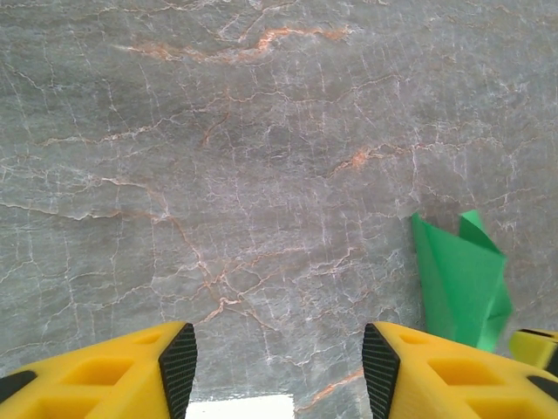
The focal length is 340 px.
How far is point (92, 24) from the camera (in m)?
0.20
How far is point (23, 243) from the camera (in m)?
0.18
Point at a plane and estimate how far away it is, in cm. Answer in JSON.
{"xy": [461, 283], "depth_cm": 26.5}
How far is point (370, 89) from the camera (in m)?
0.28
